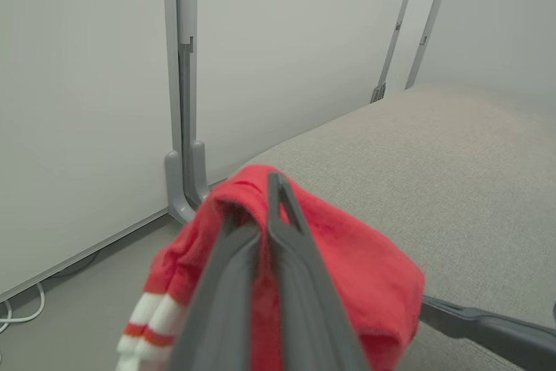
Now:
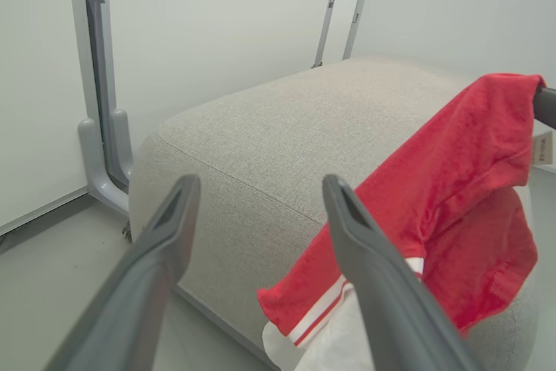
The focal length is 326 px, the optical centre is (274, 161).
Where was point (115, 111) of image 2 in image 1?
[195, 142]
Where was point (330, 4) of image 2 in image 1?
[397, 27]
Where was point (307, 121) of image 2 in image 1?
[376, 175]
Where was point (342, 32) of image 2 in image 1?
[408, 54]
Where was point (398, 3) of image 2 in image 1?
[469, 27]
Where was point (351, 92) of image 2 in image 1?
[419, 138]
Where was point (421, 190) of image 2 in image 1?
moved
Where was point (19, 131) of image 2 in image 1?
[119, 164]
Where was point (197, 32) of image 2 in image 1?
[269, 68]
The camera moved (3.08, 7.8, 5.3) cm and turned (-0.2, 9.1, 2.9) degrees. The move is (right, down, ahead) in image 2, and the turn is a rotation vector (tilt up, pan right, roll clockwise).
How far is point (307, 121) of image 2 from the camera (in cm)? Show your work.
Match in image 1: (376, 175)
Lens distortion: small
Corrected for the turn = (376, 175) rotated by (0.2, -9.1, -2.9) degrees = (322, 170)
Parallax in y = 170 − 121 = 49 px
Pixels from centre = 170 − 161 = 9 px
Depth = (focal length × move down − pixels from centre × move ahead) ÷ parallax = (326 × 7.8 − 9 × 5.3) ÷ 49 = (2542.8 − 47.7) ÷ 49 = 2495.1 ÷ 49 = 50.9 cm
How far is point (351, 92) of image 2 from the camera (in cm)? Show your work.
Match in image 1: (419, 138)
Lens distortion: small
Corrected for the turn = (419, 138) rotated by (0.2, -9.1, -2.9) degrees = (359, 132)
Parallax in y = 132 − 92 = 40 px
Pixels from centre = 132 − 161 = -29 px
Depth = (focal length × move down − pixels from centre × move ahead) ÷ parallax = (326 × 7.8 − (-29) × 5.3) ÷ 40 = (2542.8 − (-153.7)) ÷ 40 = 2696.5 ÷ 40 = 67.4 cm
